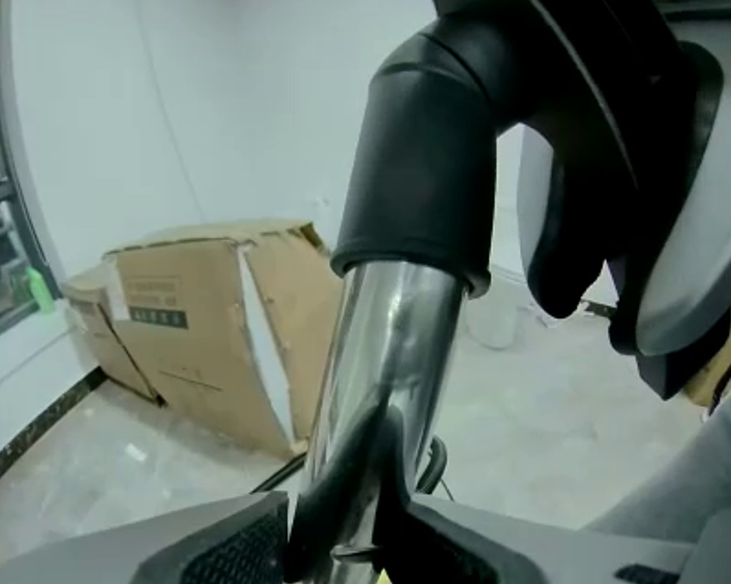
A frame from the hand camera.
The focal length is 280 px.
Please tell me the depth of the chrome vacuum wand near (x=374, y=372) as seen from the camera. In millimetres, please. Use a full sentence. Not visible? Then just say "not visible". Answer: The chrome vacuum wand near (x=374, y=372) has a depth from the camera of 78 mm.
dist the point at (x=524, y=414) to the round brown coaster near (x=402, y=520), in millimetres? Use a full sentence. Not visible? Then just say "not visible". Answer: not visible
